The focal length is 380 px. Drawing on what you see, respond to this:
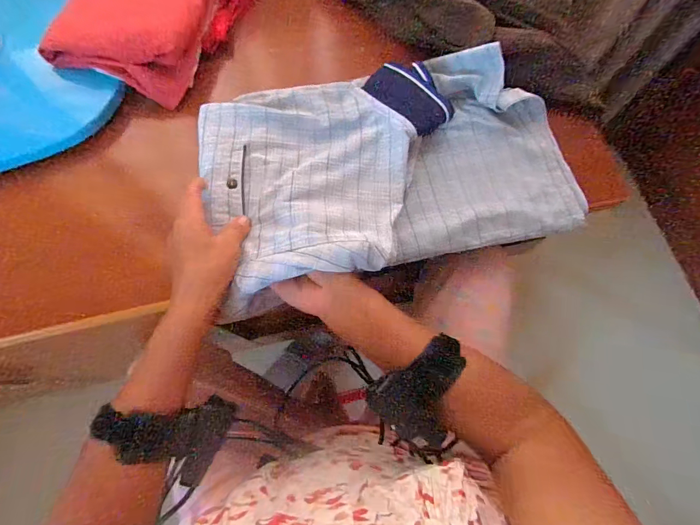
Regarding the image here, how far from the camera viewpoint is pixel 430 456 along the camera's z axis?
33.5cm

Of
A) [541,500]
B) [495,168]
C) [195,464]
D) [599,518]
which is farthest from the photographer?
[495,168]

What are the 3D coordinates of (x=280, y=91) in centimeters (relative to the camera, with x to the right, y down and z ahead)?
(-8.3, -20.4, 45.5)

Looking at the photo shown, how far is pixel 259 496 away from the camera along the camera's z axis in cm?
31.8

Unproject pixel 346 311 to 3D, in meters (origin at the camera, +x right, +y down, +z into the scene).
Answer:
(-0.003, 0.049, 0.376)

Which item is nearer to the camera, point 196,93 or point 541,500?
point 541,500

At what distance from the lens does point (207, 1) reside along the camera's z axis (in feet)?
1.566

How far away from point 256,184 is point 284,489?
0.982 feet

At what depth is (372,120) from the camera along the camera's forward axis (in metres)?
0.448

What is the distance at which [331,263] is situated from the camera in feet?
1.159

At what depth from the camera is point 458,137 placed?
1.548 ft

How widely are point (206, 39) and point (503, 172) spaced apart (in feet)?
1.344

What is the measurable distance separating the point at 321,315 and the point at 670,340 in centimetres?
32.5

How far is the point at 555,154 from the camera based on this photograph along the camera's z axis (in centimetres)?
46.4

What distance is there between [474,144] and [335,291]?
0.262 meters

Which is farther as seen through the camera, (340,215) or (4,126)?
(4,126)

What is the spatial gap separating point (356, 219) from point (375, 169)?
72 millimetres

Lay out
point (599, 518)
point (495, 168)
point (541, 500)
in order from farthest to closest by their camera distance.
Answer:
1. point (495, 168)
2. point (541, 500)
3. point (599, 518)

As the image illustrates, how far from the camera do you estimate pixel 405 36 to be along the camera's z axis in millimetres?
603

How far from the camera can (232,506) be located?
11.67 inches

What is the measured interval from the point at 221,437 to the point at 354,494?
131 millimetres

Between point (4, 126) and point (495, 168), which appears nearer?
point (495, 168)

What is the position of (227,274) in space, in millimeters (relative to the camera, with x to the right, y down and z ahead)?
(-115, 12, 358)
